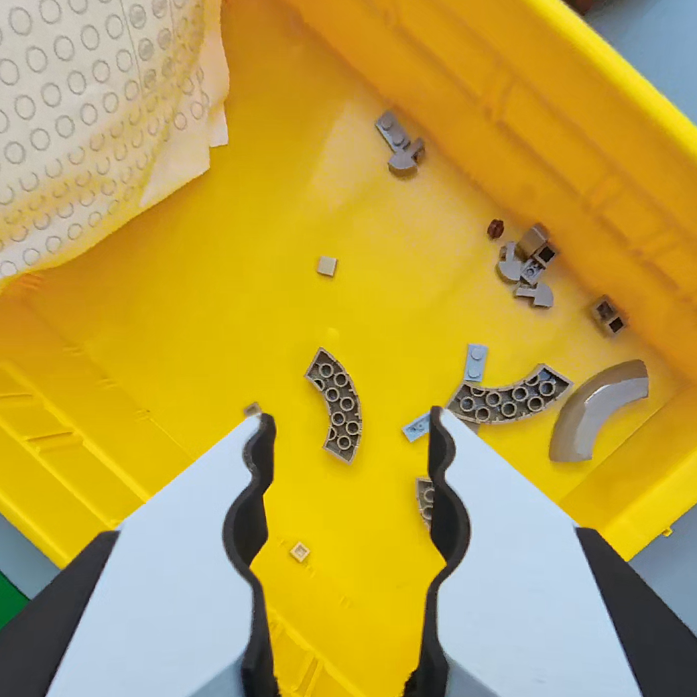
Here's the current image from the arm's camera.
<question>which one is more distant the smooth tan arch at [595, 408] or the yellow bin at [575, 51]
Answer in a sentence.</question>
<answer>The more distant is the smooth tan arch.</answer>
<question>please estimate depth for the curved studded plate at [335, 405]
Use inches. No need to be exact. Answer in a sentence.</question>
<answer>It's about 10 in away.</answer>
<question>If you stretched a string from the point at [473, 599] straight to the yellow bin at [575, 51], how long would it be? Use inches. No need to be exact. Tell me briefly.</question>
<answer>Estimated: 5 in.</answer>
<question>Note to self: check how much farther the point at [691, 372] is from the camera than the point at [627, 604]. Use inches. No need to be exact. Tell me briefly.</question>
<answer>by 6 in</answer>
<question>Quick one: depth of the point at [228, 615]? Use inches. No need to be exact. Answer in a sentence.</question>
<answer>It's 3 in away.</answer>
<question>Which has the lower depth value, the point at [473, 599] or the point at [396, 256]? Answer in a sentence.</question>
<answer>I'd say the point at [473, 599].</answer>
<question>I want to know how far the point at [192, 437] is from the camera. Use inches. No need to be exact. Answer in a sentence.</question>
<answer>I'd say 11 in.</answer>
